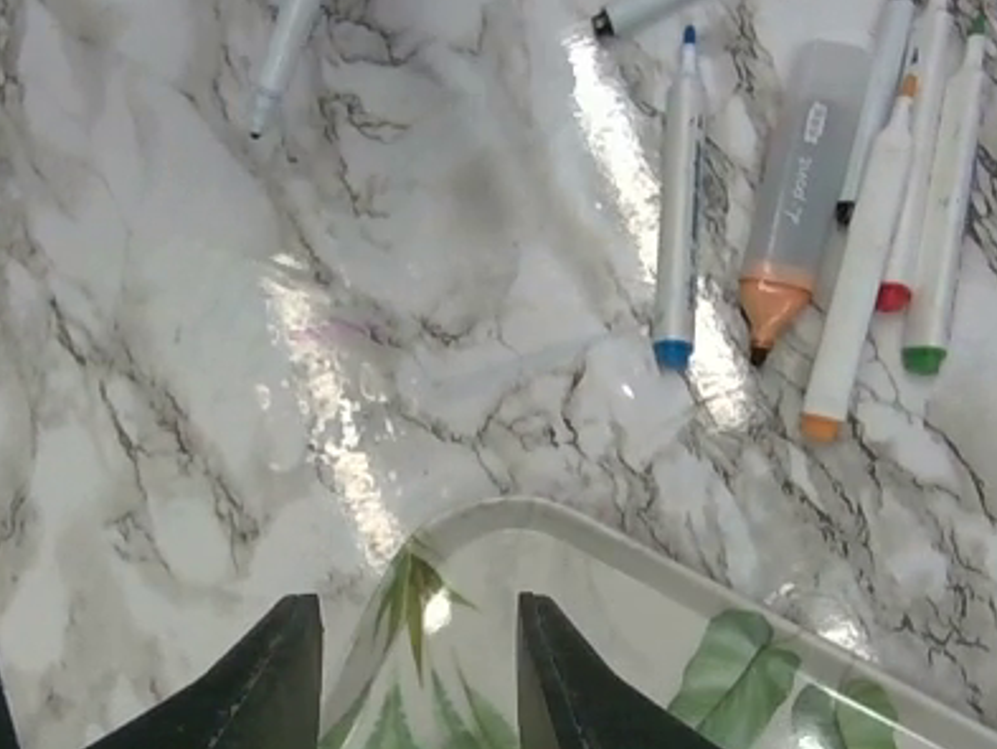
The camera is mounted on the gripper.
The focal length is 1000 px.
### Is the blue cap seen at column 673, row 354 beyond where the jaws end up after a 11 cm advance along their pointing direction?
Yes.

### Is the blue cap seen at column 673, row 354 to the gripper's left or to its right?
The blue cap seen at column 673, row 354? right.

